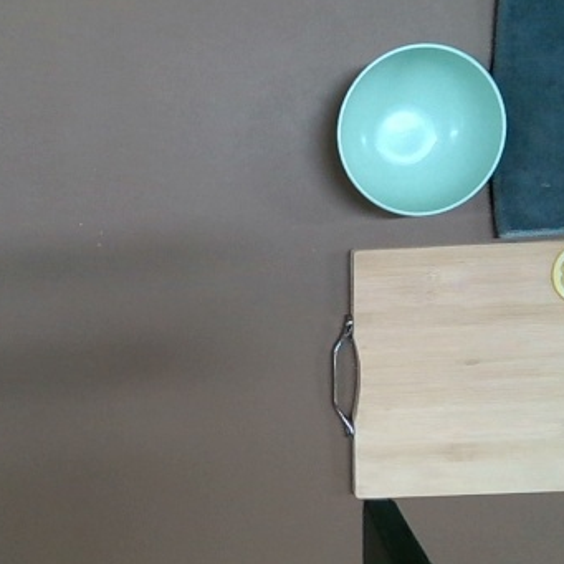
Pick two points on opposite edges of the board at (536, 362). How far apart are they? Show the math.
Physical size ~ 23.7 cm
Edges: (532, 241), (541, 491)
Size in pixels = sqrt((541 - 532)**2 + (491 - 241)**2) = 250 px
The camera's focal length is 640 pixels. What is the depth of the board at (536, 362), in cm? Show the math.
Distance from the camera = focal length * physical size / size in pixels = 640 * 23.7 / 250 = 60.7 cm
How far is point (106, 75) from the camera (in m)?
0.550
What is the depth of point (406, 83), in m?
0.530
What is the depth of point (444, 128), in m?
0.540
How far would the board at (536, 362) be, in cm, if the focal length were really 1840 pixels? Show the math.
Distance from the camera = focal length * physical size / size in pixels = 1840 * 23.7 / 250 = 174.4 cm
